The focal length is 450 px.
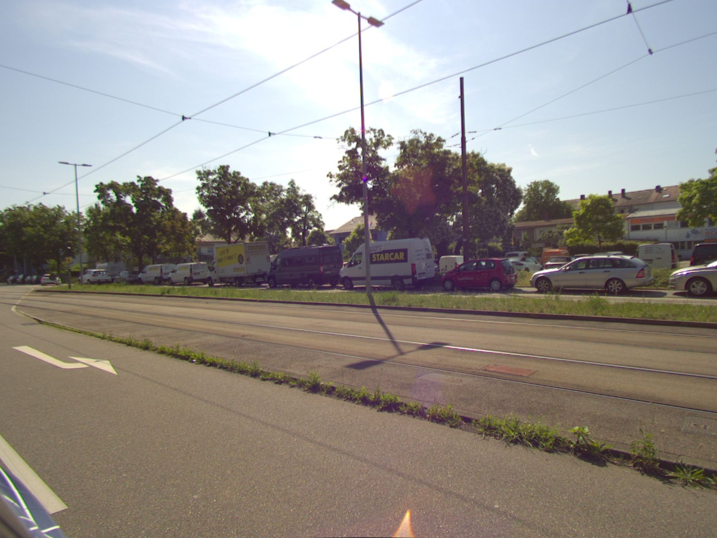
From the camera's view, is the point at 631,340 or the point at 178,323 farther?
the point at 178,323

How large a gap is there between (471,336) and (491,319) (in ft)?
8.09

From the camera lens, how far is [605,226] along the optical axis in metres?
39.9

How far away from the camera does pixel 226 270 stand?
1346 inches

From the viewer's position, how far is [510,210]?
50449 mm

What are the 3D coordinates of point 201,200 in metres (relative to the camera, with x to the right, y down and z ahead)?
(-13.45, -5.74, 38.70)

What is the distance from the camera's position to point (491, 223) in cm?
4705

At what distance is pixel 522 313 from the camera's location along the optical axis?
424 inches

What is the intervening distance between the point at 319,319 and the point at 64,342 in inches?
237

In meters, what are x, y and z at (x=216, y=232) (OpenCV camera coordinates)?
(-12.21, -3.06, 38.74)

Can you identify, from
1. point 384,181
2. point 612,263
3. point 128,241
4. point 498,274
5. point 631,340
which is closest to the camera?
point 631,340

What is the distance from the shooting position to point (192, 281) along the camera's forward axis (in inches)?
1538

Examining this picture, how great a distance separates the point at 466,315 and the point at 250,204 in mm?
23700

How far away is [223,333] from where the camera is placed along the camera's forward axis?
10704 mm

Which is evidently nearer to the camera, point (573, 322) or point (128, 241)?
point (573, 322)

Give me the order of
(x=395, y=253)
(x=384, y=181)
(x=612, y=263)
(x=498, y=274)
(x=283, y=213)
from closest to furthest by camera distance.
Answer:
(x=612, y=263)
(x=498, y=274)
(x=395, y=253)
(x=384, y=181)
(x=283, y=213)

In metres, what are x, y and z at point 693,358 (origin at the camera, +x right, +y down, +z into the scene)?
(4.63, 1.21, 6.07)

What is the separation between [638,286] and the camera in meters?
16.3

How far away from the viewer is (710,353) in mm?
6382

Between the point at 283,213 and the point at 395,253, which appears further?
the point at 283,213

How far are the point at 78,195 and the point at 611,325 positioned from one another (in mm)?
40292

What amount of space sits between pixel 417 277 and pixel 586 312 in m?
12.6

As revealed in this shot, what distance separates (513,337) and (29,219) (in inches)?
3661
